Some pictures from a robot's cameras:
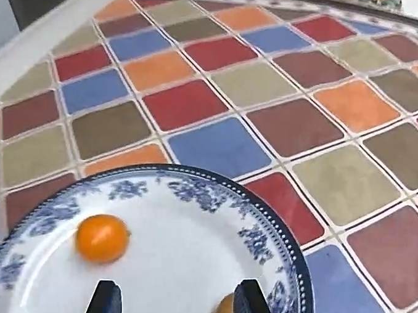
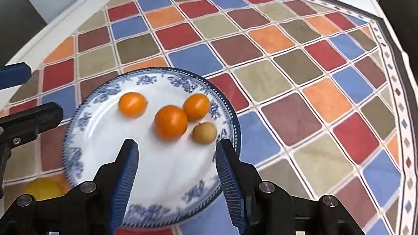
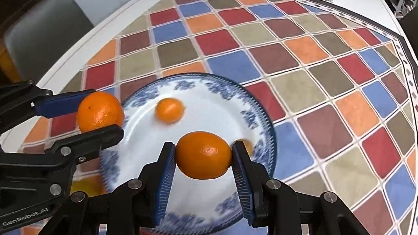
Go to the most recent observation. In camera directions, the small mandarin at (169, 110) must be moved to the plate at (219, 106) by 6 centimeters to the right, 0 centimeters up and 2 centimeters forward.
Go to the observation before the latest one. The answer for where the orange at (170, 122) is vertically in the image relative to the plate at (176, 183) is up.
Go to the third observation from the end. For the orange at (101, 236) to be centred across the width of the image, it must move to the right.
